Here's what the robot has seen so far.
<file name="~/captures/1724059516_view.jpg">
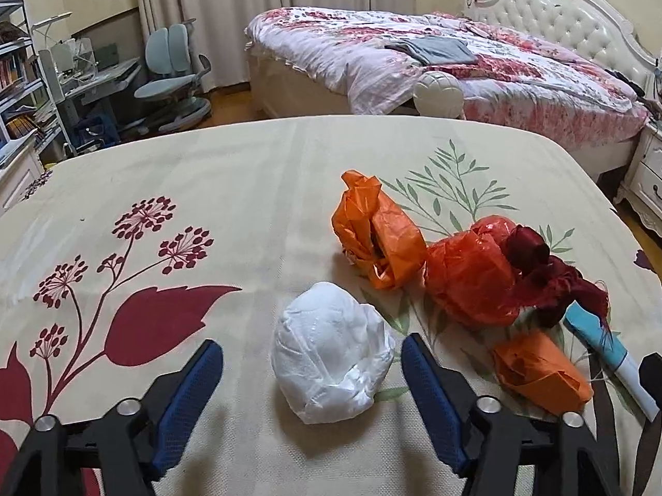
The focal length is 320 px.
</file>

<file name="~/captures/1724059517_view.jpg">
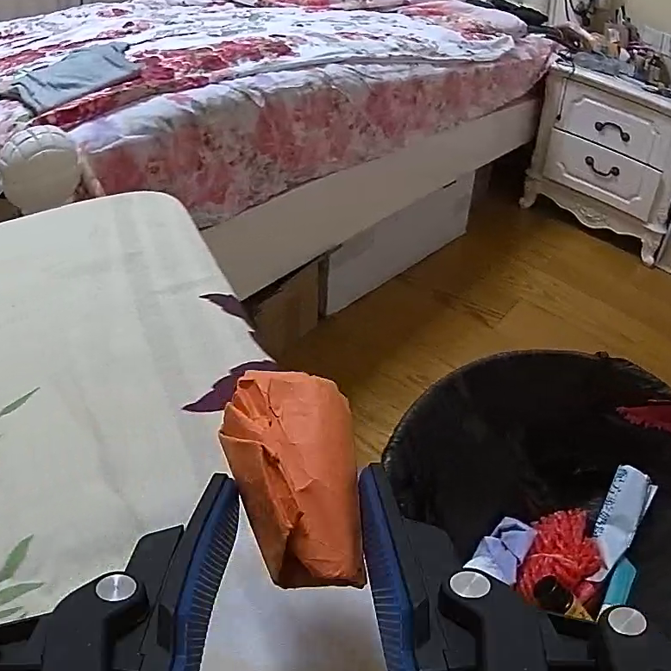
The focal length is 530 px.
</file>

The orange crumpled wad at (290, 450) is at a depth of 112 mm.
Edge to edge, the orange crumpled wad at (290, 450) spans 26 mm.
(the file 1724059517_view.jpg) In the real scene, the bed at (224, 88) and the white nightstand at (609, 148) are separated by 1350 mm, point to point.
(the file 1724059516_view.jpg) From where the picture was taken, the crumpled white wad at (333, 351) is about 108 mm away.
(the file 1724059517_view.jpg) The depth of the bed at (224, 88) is 685 mm.
